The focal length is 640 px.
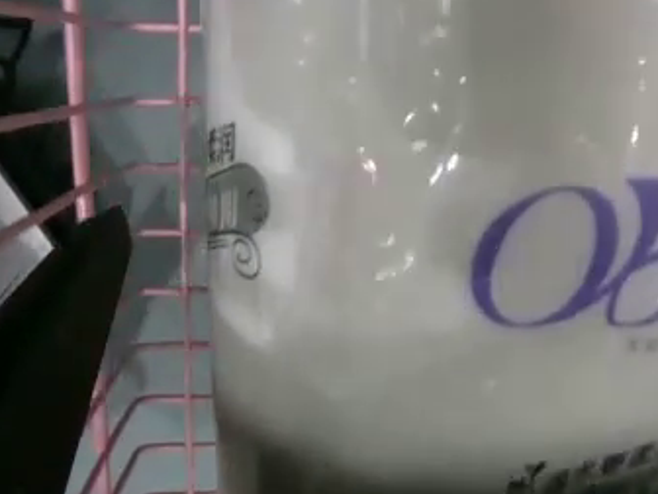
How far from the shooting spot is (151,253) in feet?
2.641

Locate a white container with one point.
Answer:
(521,197)

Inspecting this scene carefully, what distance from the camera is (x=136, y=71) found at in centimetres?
75.2

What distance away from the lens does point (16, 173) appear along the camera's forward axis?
656 millimetres

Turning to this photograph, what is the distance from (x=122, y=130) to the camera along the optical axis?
77.1 cm
